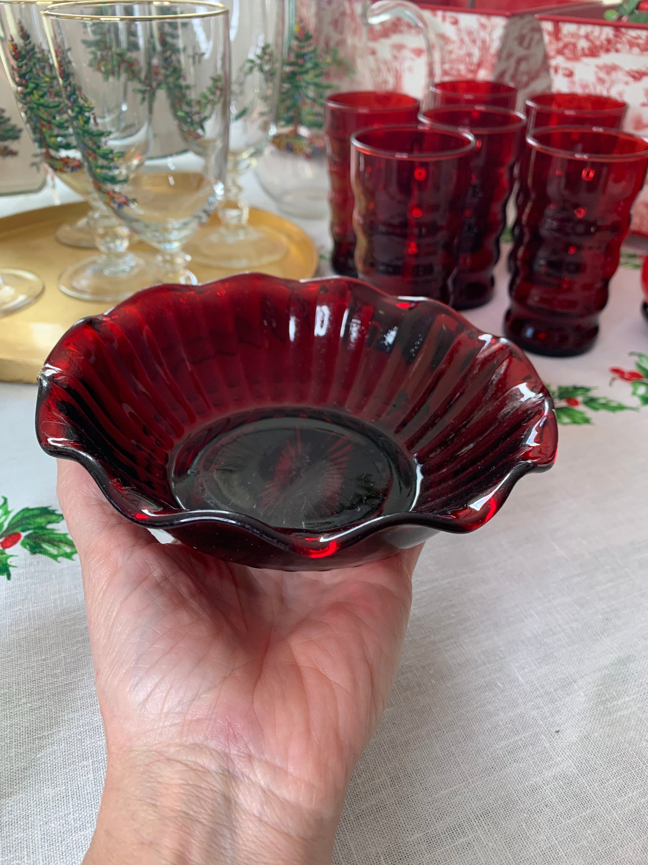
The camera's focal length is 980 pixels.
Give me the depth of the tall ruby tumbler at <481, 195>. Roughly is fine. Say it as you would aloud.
twenty-three inches
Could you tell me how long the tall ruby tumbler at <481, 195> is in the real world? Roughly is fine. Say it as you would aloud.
five inches
